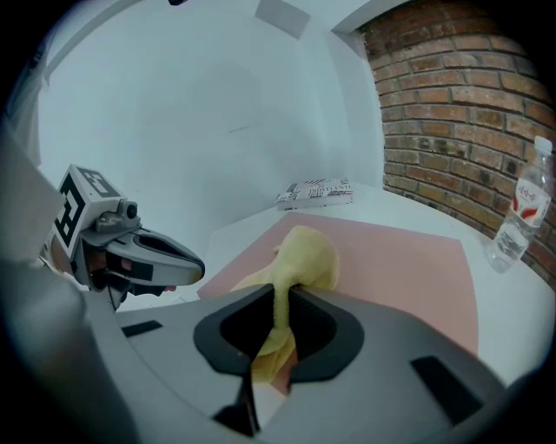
1. Depth estimate for the point at 374,297, please.
10.6 cm
2. Depth estimate for the point at 274,311, please.
9.6 cm
3. Depth estimate for the yellow cloth at 308,252, please.
11.6 cm
4. Depth estimate for the point at 275,173, please.
54.1 cm
